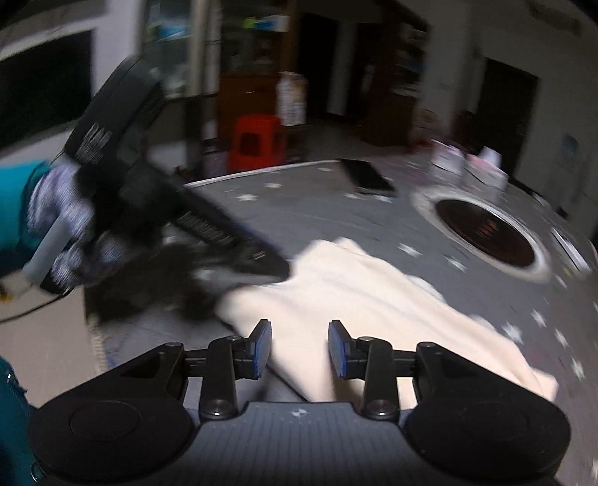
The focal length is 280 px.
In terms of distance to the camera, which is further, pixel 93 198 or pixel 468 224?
pixel 468 224

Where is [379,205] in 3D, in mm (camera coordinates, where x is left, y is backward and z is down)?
(-129, -426, -86)

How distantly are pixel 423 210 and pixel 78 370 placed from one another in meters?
0.510

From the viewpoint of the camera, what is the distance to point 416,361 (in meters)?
0.082

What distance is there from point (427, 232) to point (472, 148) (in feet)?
15.464

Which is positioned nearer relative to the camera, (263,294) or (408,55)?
(263,294)

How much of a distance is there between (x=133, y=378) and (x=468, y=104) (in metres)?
5.145

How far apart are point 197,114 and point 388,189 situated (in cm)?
161.7

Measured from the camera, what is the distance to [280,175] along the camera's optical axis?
0.474 m

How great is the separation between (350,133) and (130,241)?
4.444m

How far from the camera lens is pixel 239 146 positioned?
75.12 inches

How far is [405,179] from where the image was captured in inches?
21.83

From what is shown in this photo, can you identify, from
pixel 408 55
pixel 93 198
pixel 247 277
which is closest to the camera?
pixel 93 198

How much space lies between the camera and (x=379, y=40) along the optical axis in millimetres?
2824

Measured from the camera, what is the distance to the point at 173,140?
5.501ft

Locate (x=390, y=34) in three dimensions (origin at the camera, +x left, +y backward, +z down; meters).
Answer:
(-1.232, -2.685, -3.023)

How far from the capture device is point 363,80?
380.5 cm

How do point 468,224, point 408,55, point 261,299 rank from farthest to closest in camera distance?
1. point 408,55
2. point 468,224
3. point 261,299

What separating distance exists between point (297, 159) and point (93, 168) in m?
2.531

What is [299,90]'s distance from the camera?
197.8 centimetres

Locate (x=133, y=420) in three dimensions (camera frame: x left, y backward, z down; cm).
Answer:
(3.6, -4.4, 3.5)

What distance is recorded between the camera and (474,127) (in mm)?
3634

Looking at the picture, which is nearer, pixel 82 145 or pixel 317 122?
pixel 82 145
